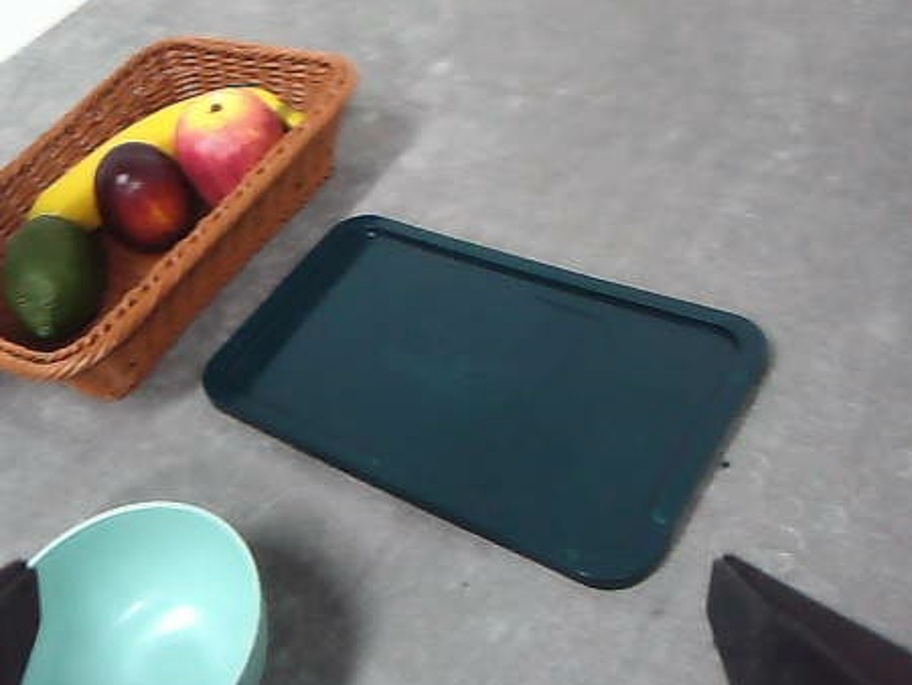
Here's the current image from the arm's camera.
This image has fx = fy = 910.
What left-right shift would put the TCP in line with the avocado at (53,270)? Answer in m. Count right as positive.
-0.181
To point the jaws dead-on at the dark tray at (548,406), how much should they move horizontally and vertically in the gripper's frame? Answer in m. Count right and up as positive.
0.086, -0.107
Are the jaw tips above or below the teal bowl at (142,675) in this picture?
above
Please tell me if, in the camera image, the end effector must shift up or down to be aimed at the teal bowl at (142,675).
down
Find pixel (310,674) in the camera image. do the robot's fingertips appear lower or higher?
higher
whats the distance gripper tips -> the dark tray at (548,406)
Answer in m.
0.336
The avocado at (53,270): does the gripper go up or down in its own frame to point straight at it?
down
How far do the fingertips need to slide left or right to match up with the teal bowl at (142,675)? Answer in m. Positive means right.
-0.101
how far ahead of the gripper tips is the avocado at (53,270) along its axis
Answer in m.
0.400
